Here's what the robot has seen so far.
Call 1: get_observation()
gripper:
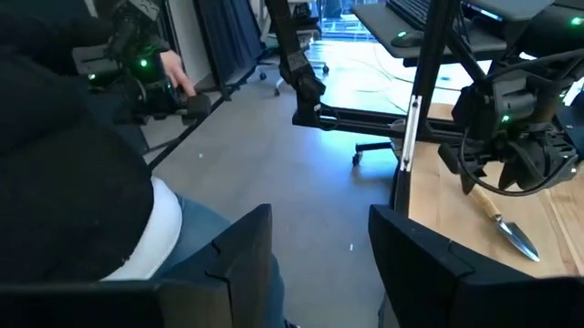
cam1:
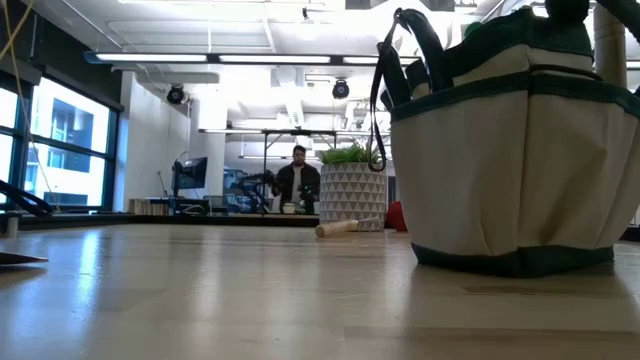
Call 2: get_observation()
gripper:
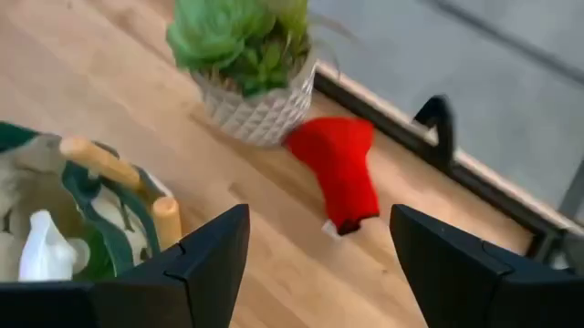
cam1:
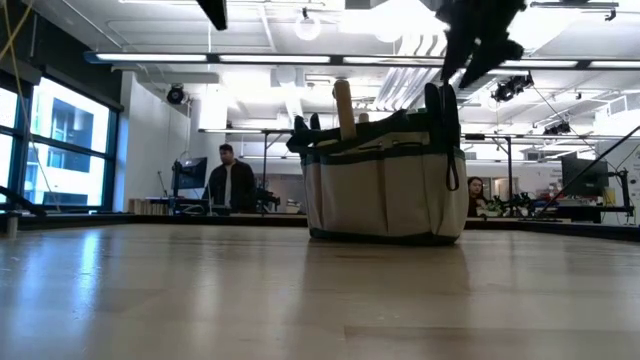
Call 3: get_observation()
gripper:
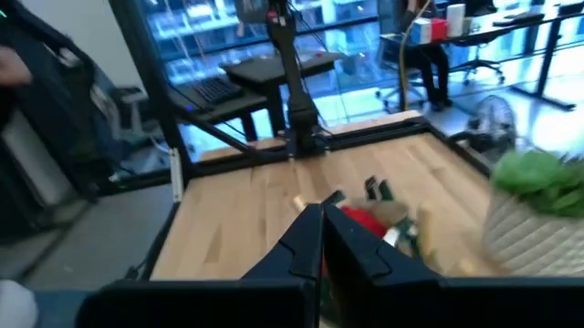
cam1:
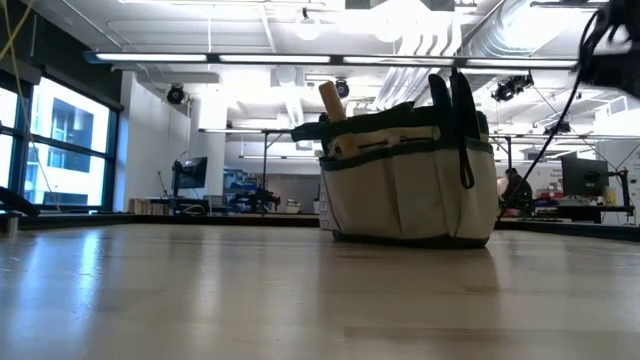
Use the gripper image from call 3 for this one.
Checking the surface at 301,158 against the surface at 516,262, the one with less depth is the surface at 516,262.
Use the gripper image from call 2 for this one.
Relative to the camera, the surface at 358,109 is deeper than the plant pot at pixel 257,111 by 4.5 inches.
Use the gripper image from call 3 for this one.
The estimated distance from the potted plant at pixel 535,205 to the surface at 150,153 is 107.1 inches.
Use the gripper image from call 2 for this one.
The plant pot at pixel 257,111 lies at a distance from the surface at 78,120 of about 11.2 inches.
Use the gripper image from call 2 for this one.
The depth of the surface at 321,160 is 13.2 inches.
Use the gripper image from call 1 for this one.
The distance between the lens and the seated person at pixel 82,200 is 16.8 inches.
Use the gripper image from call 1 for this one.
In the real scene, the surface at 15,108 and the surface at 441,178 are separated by 25.6 inches, point to point.
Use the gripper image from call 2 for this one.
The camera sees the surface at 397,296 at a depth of 13.1 inches.
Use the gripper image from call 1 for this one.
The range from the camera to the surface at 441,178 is 22.1 inches.
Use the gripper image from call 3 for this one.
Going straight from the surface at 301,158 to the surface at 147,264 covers 19.0 inches.
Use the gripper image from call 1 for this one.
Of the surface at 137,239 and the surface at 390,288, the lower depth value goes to the surface at 390,288.
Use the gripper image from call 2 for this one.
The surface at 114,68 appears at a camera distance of 16.9 inches.
